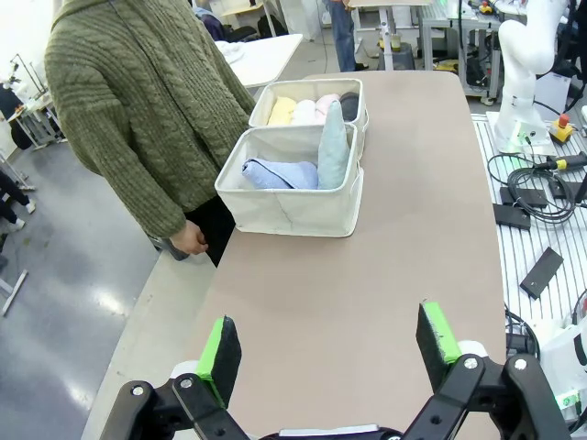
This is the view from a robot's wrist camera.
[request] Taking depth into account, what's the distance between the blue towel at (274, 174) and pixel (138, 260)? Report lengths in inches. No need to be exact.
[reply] about 69 inches
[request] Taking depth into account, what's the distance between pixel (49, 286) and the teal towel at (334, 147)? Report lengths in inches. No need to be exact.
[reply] about 101 inches
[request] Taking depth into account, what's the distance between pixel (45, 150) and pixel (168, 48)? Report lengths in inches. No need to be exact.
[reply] about 182 inches
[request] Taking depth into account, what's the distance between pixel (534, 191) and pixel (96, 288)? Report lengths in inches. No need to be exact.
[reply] about 96 inches
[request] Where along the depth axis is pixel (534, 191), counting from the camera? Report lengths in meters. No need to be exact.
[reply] about 0.79 meters
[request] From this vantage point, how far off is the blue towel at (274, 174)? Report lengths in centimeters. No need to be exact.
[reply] about 65 centimeters
